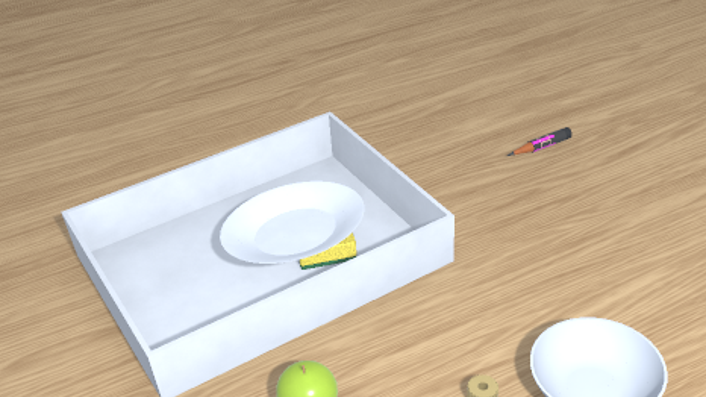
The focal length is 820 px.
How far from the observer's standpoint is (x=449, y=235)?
40.35 inches

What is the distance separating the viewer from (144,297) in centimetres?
103.2

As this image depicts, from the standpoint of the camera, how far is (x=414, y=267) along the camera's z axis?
1.020 metres

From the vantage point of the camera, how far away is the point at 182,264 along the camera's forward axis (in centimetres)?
107.8

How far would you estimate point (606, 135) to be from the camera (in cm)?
126.3

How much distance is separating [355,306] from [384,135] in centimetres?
38.1

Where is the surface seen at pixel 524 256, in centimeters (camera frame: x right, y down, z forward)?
(22.2, 7.5, 105.5)

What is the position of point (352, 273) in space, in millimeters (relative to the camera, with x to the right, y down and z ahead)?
(-1, 88, 963)

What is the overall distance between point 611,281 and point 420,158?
358 mm

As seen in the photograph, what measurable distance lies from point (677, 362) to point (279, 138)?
0.609 m

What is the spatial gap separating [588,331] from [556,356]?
4.8cm

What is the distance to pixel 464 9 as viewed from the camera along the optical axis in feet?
5.350

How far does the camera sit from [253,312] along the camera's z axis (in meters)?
0.907

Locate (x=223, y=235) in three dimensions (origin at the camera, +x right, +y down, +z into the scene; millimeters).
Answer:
(-163, 47, 1043)

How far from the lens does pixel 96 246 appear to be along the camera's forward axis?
111.0 cm

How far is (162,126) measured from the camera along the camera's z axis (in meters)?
1.355

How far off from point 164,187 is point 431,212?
1.188ft
